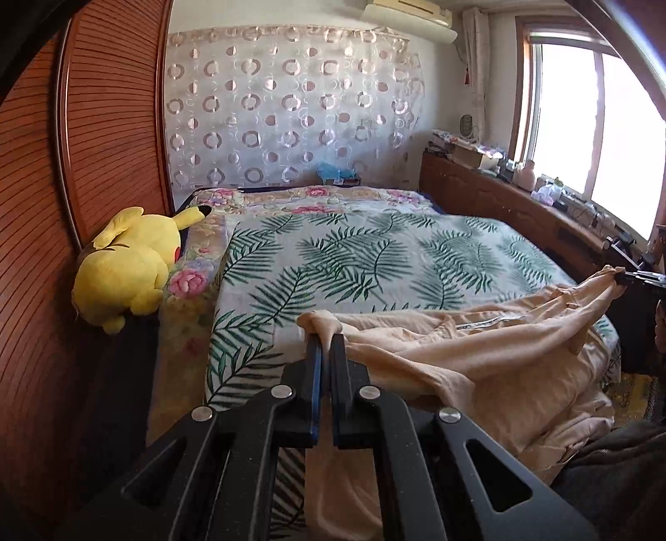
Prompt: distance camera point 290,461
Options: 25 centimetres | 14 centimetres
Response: 14 centimetres

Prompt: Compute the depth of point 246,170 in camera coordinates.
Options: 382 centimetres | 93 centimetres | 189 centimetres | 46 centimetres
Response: 189 centimetres

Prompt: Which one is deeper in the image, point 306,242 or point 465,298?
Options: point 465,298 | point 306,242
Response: point 306,242

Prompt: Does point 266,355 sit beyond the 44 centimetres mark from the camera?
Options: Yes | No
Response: No

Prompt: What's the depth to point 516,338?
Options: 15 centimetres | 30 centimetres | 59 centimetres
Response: 15 centimetres

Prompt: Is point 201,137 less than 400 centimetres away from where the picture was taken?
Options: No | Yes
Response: Yes

